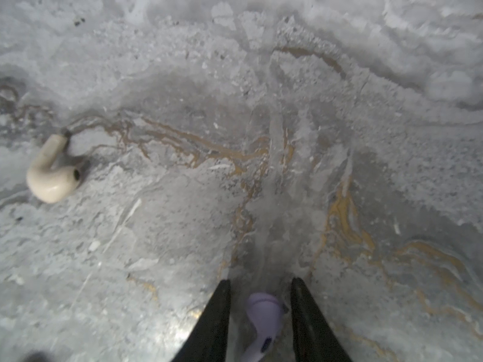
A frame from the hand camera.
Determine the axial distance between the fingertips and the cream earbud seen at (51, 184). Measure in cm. Estimated 1.7 centimeters.
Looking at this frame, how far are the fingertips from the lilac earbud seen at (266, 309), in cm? I'd put it at 0.7 centimeters.
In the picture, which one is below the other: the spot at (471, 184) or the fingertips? In the picture, the fingertips are below the spot at (471, 184).
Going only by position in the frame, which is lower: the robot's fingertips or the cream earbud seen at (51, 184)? In the frame, the robot's fingertips appear lower than the cream earbud seen at (51, 184).
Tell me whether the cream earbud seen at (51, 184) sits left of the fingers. Yes
